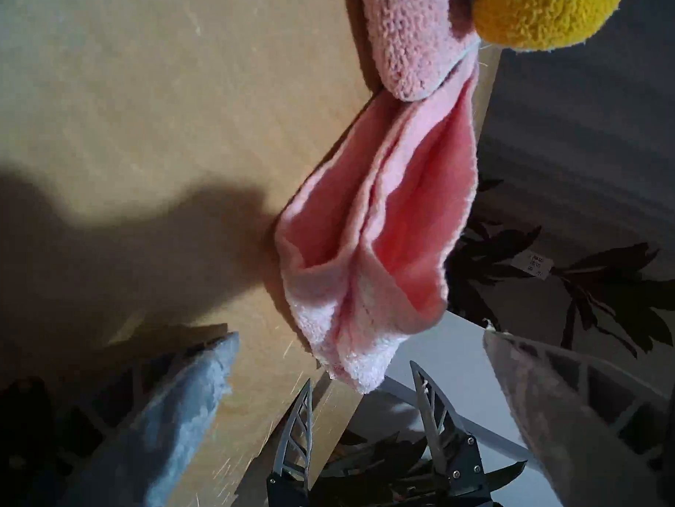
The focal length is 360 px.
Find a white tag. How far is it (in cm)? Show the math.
Position in the image: (529, 261)
Edges: (516, 255), (549, 271)
Size in pixels = √((549 - 516)² + (271 - 255)²) = 37 px
True size ≈ 12.1 cm
Distance from the camera = focal length · true size / size in pixels = 360 · 12.1 / 37 = 117.7 cm
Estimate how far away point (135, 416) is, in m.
0.06
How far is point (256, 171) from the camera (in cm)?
10.2
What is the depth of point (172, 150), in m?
0.07
